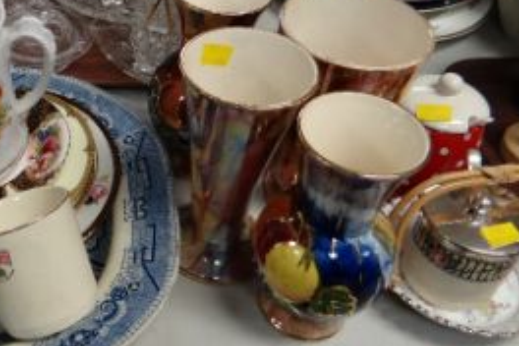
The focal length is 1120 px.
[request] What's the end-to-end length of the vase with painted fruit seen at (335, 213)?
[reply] 17 centimetres
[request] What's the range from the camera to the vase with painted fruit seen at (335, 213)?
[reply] 76 centimetres
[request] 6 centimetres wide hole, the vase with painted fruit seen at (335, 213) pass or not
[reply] nope
